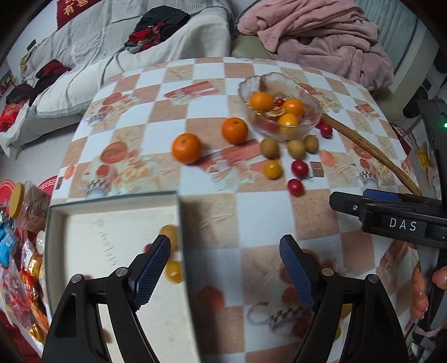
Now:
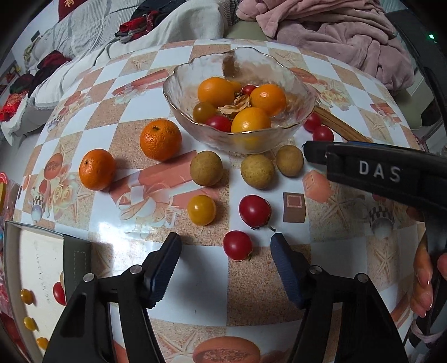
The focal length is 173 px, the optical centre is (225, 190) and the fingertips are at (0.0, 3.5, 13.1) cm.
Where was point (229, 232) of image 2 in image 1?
[290, 180]
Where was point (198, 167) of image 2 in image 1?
[267, 146]
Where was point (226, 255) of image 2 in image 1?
[289, 195]
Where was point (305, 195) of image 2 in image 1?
[321, 163]
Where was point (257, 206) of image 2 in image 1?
[302, 165]
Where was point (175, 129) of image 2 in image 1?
[245, 123]
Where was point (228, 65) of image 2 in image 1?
[263, 83]
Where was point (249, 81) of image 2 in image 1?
[276, 95]
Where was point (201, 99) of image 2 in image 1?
[252, 106]
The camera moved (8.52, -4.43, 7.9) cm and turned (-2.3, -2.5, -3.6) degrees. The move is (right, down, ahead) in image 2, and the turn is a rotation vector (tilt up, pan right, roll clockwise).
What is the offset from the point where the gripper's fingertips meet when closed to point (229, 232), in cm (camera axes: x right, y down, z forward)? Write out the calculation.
In image 1: (290, 180)
Lens distortion: too large to triangulate
Depth ≈ 11.3 cm
Right of the camera = (x - centre x) × depth / focal length = (229 - 225) × 11.3 / 173 = 0.3 cm
Down from the camera = (y - centre y) × depth / focal length = (232 - 190) × 11.3 / 173 = 2.7 cm
Offset = (right, down, depth) - fingertips = (0.3, 2.7, 11.3) - (0.0, 3.5, 13.1) = (0.3, -0.8, -1.8) cm
Between the fingers? maybe
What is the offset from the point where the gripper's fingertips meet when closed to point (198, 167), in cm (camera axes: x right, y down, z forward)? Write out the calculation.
In image 1: (267, 146)
Lens distortion: small
With the camera's turn undone = (267, 146) rotated by (2.3, 2.5, 3.6) degrees = (279, 141)
Shift in x = 279 - 198 = 81 px
Pixels from centre = 279 - 225 = 54 px
Depth = (focal length × move right - pixels from centre × move ahead) / shift = (173 × 8.52 - 54 × 7.9) / 81 = (1473.96 - 426.6) / 81 = 1047.36 / 81 = 12.9 cm
Right of the camera = (x - centre x) × depth / focal length = (198 - 225) × 12.9 / 173 = -2.0 cm
Down from the camera = (y - centre y) × depth / focal length = (167 - 190) × 12.9 / 173 = -1.7 cm
Offset = (right, down, depth) - fingertips = (-2.0, -1.7, 12.9) - (0.0, 3.5, 13.1) = (-2.0, -5.2, -0.2) cm
Between the fingers? no
